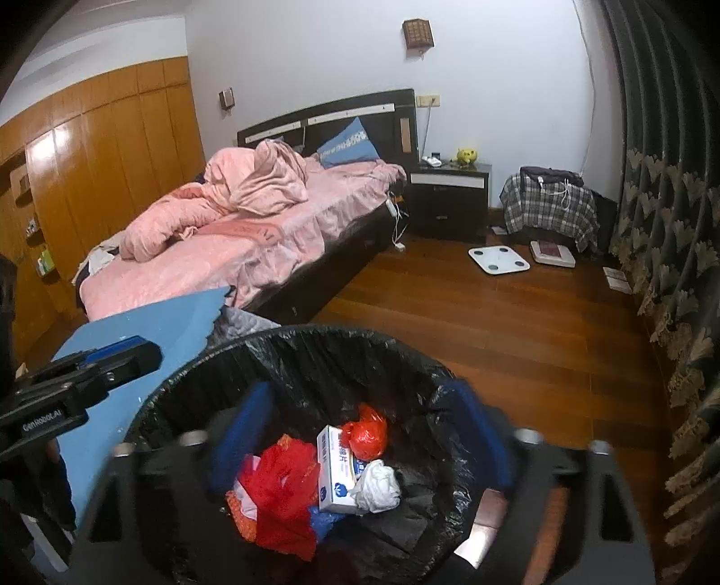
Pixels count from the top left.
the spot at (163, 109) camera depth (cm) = 205
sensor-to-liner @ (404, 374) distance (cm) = 28
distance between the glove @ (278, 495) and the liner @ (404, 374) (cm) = 20
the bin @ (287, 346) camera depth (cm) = 34
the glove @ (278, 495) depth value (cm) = 25
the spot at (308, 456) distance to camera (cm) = 30
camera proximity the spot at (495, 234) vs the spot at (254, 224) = spot at (254, 224)
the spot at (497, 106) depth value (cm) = 129
